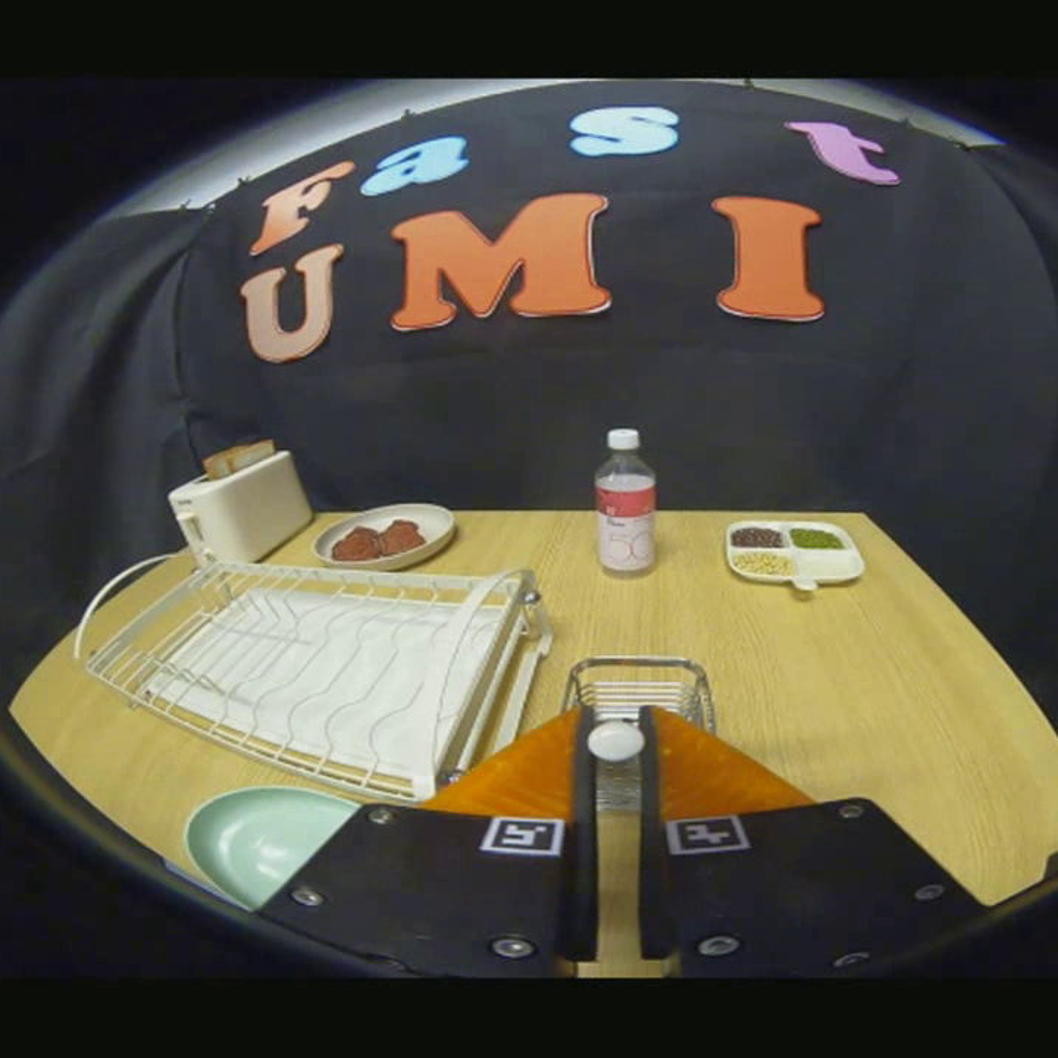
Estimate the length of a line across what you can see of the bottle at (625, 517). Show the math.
Real size ≈ 15.4 cm
Opposite edges: (625, 429), (625, 575)
Size in pixels = 575 - 429 = 146 px
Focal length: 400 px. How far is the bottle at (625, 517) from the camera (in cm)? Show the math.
Depth = focal length * real size / size in pixels = 400 * 15.4 / 146 = 42.2 cm
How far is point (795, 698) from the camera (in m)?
0.26
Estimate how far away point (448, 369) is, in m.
0.66
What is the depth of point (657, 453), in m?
0.64
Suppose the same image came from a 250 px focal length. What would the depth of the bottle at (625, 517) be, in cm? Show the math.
Depth = focal length * real size / size in pixels = 250 * 15.4 / 146 = 26.4 cm
